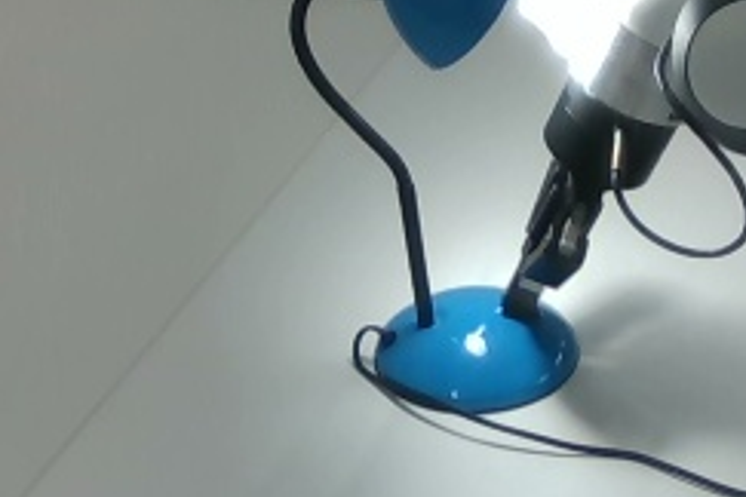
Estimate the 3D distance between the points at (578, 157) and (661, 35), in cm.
9.9
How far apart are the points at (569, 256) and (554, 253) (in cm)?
1.0
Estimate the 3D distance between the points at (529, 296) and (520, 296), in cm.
0.6
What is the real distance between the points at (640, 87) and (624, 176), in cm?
6.8
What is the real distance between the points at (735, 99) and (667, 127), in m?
0.178
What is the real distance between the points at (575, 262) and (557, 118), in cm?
9.0
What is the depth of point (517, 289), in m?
1.238
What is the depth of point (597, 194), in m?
1.161
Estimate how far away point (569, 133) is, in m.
1.148
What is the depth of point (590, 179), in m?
1.154
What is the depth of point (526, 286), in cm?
123.7
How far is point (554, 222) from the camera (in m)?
1.183
